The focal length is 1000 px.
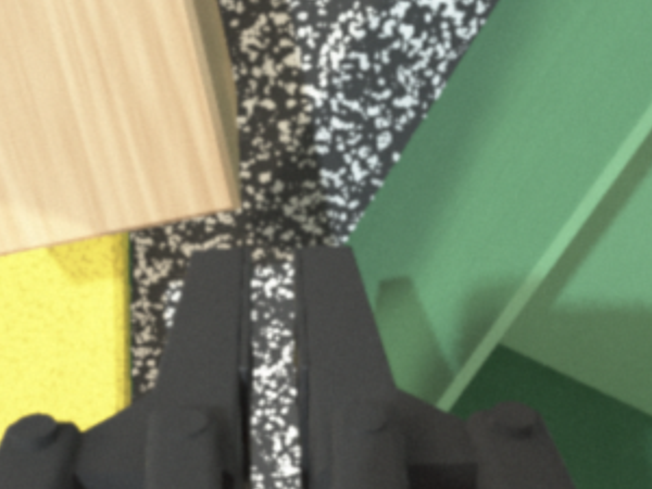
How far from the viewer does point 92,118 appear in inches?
6.29

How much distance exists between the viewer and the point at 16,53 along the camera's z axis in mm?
154

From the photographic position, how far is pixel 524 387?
0.823 feet

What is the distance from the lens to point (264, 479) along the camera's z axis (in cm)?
28.4

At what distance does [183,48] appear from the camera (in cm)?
15.6
